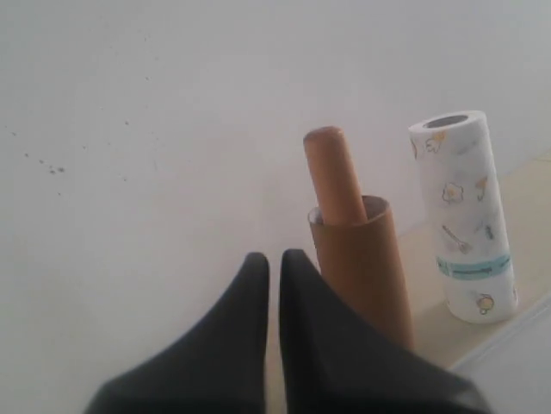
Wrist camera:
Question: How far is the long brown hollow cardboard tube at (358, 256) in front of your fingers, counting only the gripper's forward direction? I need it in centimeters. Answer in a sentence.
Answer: The axial distance from the jaws to the long brown hollow cardboard tube at (358, 256) is 11.1 cm.

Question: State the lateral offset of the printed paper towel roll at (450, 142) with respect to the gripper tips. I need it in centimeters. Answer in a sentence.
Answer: The lateral move that lines the hand up with the printed paper towel roll is 18.7 cm right.

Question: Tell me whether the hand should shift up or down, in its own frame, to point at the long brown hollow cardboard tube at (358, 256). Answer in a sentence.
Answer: In the gripper's frame, pointing straight at the long brown hollow cardboard tube at (358, 256) requires the gripper to move down.

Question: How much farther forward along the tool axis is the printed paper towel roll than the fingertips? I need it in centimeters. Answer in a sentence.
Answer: The fingertips would come level with the printed paper towel roll after a forward move of 34.2 cm.

